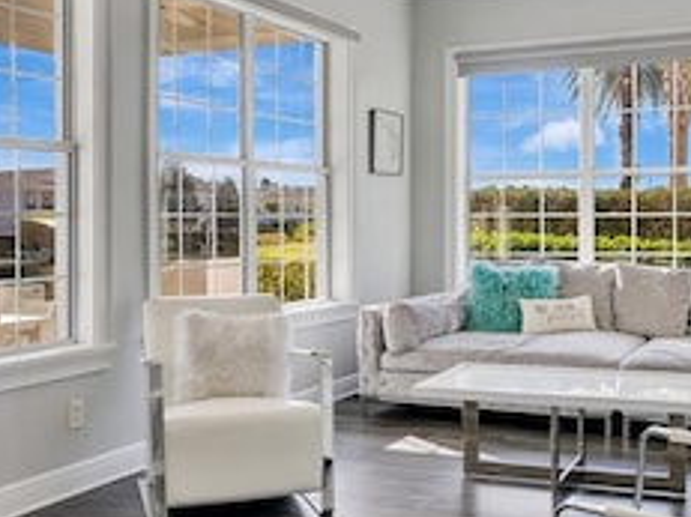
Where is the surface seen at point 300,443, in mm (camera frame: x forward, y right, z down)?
(3587, -157, 696)

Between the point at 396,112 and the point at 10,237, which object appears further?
the point at 396,112

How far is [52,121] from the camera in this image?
3997 millimetres

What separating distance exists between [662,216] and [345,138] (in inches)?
83.8

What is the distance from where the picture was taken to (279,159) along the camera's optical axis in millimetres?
5461

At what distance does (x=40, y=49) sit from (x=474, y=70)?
337 centimetres

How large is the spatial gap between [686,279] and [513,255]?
1.32m

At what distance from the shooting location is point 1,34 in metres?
3.79

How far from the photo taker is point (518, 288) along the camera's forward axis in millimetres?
5771

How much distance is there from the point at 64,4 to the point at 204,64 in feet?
3.10

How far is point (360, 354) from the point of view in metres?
5.51

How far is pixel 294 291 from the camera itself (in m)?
5.63

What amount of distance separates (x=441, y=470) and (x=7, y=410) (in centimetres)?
183

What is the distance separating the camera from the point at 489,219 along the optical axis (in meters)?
6.58

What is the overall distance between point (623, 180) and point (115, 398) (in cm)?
363

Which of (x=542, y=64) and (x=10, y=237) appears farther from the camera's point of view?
(x=542, y=64)

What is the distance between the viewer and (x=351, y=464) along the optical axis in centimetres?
437

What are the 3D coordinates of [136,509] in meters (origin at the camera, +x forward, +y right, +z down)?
(3.73, -0.79, 0.97)

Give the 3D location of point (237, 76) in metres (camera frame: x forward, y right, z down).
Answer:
(5.10, -0.56, -0.98)

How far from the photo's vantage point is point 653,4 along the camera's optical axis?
5852 mm

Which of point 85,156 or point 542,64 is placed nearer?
point 85,156
